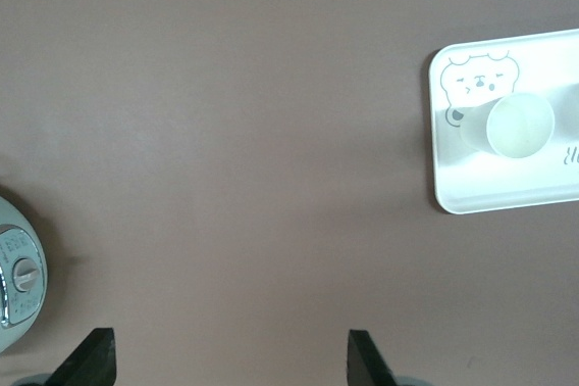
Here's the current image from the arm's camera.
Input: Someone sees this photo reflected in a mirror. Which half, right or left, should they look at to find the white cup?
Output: Left.
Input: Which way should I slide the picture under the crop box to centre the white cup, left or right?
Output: Left.
